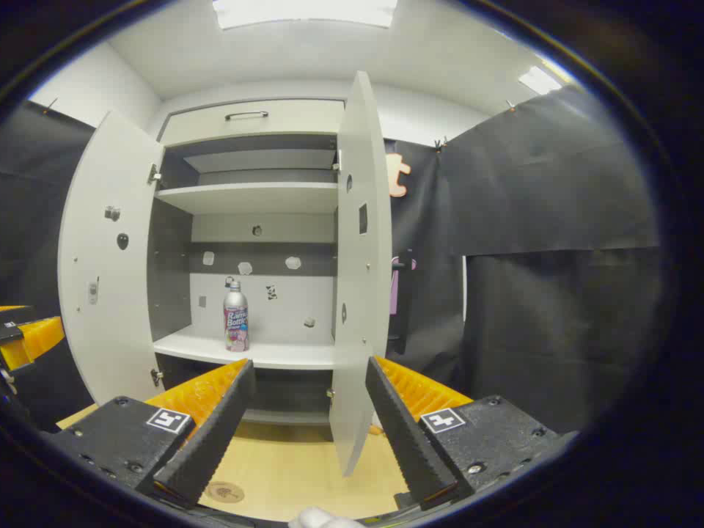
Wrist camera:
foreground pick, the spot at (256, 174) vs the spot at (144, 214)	spot at (144, 214)
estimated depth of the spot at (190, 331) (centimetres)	56
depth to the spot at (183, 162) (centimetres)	50
